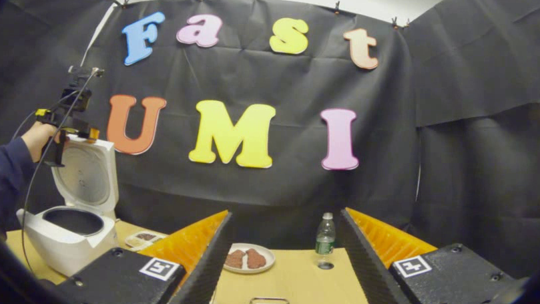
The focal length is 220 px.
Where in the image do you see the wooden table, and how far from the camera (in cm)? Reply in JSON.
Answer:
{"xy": [314, 286], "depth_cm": 50.0}

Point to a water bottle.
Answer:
[325, 234]

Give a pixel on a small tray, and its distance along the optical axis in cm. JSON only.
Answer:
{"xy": [145, 237], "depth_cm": 66.2}

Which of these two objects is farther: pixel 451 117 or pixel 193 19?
pixel 193 19

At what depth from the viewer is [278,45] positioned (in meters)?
0.943

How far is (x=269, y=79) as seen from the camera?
94.3 centimetres

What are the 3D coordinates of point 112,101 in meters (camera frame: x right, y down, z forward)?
(-0.783, -0.251, 0.812)

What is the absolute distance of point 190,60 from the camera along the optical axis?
897 millimetres

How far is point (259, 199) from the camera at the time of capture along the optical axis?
0.906m

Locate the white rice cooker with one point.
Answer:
[66, 227]

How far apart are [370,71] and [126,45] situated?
1339 mm

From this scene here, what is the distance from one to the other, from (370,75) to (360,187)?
2.129ft

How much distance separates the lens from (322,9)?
95.8cm

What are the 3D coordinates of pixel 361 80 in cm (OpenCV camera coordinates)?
(46.4, -40.3, 95.9)

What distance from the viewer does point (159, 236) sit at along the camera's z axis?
70.3 centimetres

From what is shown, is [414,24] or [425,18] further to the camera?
[414,24]

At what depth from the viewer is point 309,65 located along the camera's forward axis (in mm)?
958

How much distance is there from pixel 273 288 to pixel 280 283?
0.036 metres

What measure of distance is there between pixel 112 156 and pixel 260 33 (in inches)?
36.66

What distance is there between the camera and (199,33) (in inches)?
35.31
